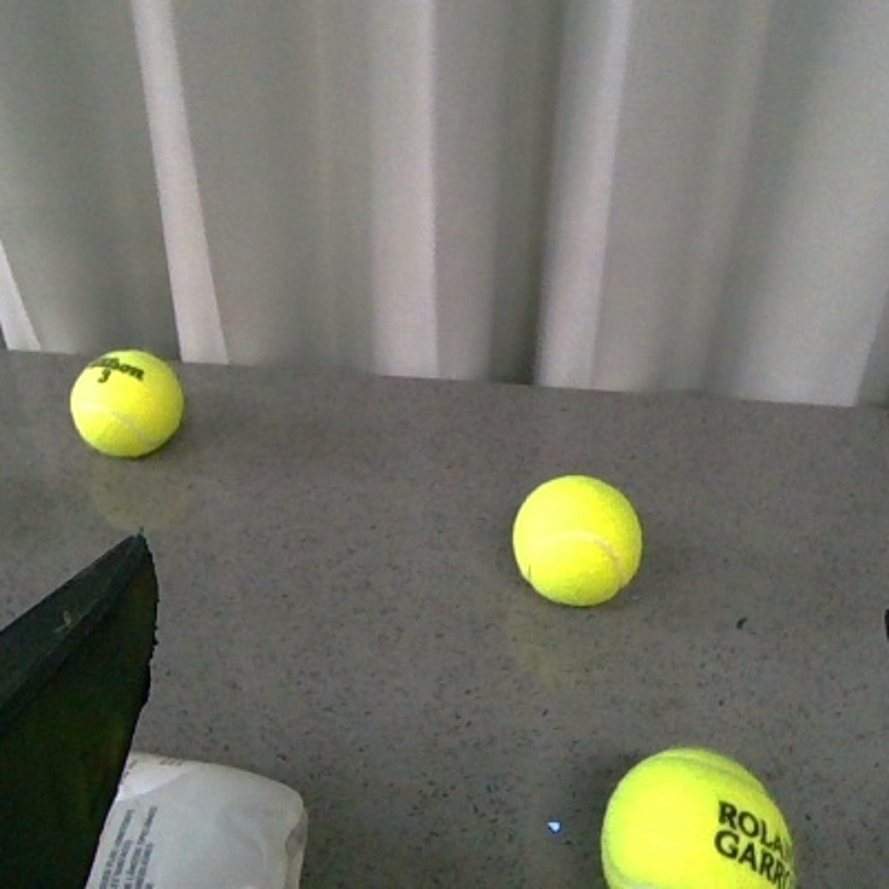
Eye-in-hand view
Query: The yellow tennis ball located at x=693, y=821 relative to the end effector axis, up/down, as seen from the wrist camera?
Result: Down 21.3 centimeters
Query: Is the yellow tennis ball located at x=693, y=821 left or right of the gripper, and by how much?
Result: Right 7.9 centimeters
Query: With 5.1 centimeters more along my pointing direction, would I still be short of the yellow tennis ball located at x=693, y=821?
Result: Yes
